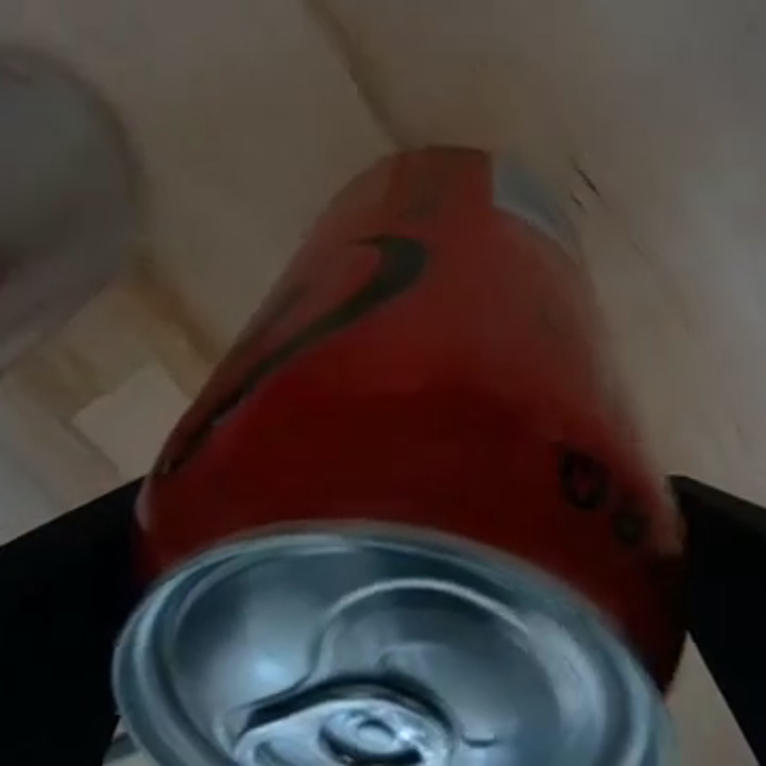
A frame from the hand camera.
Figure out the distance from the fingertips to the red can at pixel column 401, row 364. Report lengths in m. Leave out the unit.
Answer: 0.037
